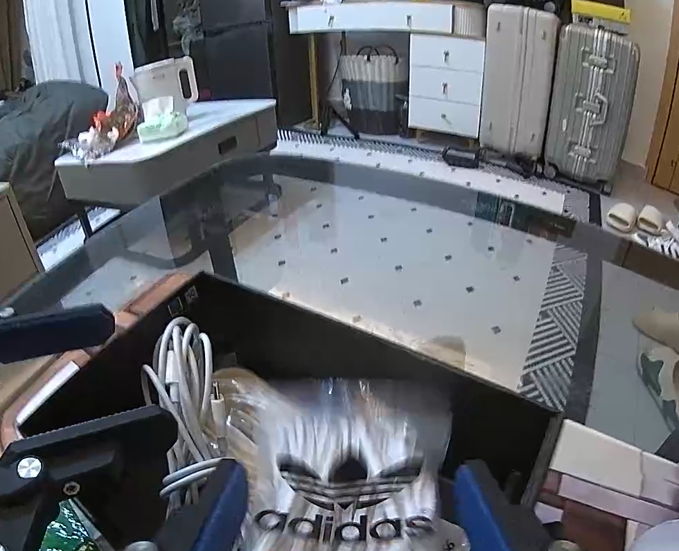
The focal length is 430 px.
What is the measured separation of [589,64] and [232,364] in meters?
1.813

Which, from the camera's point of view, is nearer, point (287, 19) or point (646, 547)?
point (646, 547)

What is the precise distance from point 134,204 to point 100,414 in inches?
41.48

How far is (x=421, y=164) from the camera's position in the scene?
1.790 metres

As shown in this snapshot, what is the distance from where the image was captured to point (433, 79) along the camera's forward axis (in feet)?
5.909

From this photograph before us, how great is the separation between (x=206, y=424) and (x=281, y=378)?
51 millimetres

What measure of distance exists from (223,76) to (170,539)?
2617 millimetres

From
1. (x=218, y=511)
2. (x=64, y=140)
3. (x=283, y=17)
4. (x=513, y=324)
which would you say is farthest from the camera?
(x=283, y=17)

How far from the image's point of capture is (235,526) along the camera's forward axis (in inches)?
3.42

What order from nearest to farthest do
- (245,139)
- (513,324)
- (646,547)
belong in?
(646,547) < (513,324) < (245,139)

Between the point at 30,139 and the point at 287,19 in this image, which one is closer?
the point at 30,139

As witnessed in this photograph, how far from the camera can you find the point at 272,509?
10.8 cm

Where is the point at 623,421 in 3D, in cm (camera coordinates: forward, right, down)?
(20.5, 17.3, 8.0)

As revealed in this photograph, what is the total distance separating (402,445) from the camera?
5.10 inches

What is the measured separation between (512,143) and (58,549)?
200.4 centimetres

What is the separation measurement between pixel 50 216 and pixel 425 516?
1939 millimetres

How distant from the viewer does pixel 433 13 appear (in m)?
1.605

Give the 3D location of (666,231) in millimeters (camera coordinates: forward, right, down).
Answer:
(1136, 1098, -216)

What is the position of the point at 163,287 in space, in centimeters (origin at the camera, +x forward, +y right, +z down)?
(32.7, -14.2, 0.5)

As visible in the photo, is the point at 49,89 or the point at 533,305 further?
the point at 49,89

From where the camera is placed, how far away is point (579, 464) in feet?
0.598

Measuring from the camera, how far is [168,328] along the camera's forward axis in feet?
0.584

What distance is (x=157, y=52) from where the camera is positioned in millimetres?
2464
